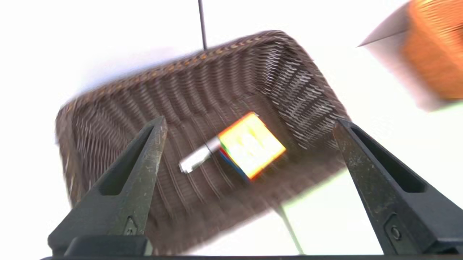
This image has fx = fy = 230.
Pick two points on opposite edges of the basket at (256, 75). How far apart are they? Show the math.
Real span ≈ 19.6 cm
Edges: (163, 65), (239, 222)
Apparent span = √((239 − 163)² + (222 − 65)²) = 174 px
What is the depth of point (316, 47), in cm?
39.7
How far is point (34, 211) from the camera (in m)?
0.315
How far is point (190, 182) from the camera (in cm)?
32.1
